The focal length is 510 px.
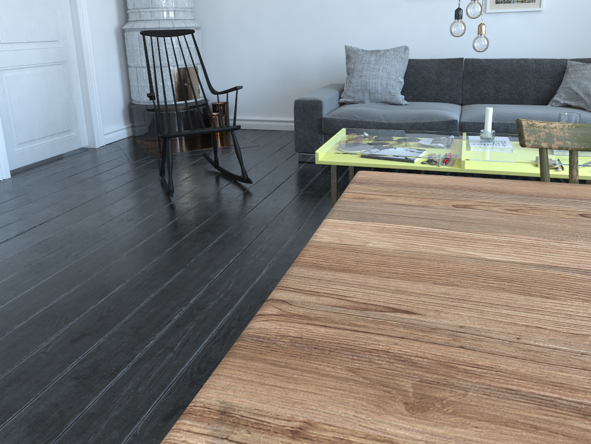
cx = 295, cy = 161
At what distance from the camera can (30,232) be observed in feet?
8.72

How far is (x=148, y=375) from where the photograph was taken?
153 centimetres

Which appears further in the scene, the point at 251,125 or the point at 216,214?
the point at 251,125

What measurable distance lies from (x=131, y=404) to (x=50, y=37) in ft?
11.4

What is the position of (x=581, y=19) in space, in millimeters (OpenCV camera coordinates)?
(2276, -1128, 4045)

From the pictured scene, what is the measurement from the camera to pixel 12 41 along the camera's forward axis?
147 inches

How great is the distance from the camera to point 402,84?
4.03m

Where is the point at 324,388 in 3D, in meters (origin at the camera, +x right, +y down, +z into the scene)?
(0.02, 0.19, 0.42)

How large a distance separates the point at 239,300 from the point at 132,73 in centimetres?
338

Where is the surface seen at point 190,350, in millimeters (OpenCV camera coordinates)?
(-339, 610, 1645)

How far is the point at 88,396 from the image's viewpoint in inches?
57.0

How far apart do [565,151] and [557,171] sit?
8342 millimetres

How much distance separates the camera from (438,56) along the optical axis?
14.6 ft

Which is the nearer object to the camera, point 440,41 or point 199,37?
point 440,41

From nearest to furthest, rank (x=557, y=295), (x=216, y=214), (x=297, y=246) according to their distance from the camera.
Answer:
1. (x=557, y=295)
2. (x=297, y=246)
3. (x=216, y=214)

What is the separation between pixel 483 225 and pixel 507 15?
3.98 meters

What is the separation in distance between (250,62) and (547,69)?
2648 mm

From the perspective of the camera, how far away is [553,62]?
12.6 feet

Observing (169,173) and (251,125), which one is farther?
(251,125)

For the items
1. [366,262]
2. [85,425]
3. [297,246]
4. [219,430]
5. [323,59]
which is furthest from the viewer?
[323,59]

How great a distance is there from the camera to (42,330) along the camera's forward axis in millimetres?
1774

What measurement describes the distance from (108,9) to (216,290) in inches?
138

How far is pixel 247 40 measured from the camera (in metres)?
4.97
